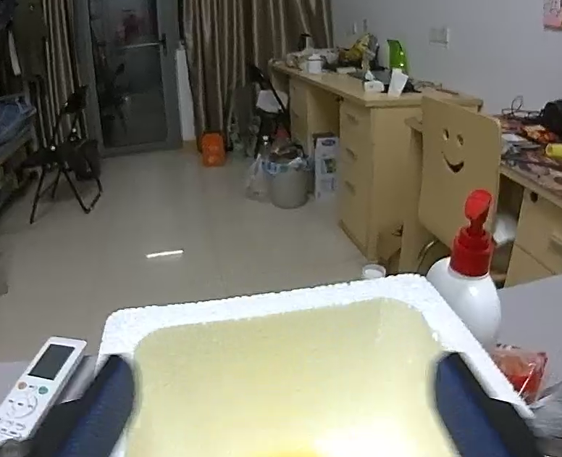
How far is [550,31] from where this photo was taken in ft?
4.24

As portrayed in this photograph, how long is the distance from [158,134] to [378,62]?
6.526ft

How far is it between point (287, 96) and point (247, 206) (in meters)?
0.94

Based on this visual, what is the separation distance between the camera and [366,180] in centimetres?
185.6

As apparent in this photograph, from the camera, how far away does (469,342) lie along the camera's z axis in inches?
7.44

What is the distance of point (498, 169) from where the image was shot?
962 millimetres

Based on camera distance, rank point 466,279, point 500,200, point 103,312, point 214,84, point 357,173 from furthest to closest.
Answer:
point 214,84 > point 357,173 > point 103,312 > point 500,200 > point 466,279

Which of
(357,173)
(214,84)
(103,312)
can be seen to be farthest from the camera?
(214,84)

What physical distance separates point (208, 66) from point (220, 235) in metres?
1.74

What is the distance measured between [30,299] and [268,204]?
1423 mm

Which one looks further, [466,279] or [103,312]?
[103,312]

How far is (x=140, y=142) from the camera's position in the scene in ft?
12.12

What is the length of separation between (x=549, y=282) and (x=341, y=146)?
1648 mm

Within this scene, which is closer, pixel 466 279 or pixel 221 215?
pixel 466 279

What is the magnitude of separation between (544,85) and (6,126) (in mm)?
3146

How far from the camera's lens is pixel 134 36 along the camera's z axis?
3.32 m

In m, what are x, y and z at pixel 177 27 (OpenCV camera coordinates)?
(-0.849, -1.651, 3.347)

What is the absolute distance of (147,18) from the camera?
327.7 cm

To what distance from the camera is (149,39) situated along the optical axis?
132.12 inches

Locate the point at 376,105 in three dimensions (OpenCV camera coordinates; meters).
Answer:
(0.374, -0.480, 1.672)

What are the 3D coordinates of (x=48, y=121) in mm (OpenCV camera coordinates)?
(-1881, -870, 3187)

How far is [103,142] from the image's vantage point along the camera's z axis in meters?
3.61

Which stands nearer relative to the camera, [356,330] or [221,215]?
[356,330]
